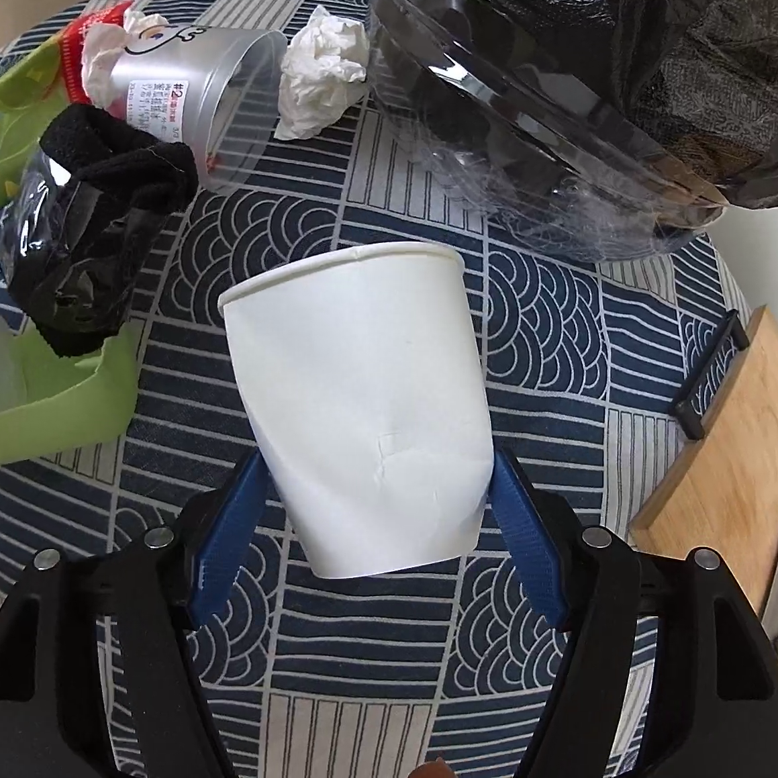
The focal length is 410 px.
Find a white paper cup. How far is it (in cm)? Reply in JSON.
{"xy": [356, 361], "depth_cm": 10.5}
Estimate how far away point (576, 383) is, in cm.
18.6
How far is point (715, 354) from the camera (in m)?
0.20
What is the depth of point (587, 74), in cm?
8.6
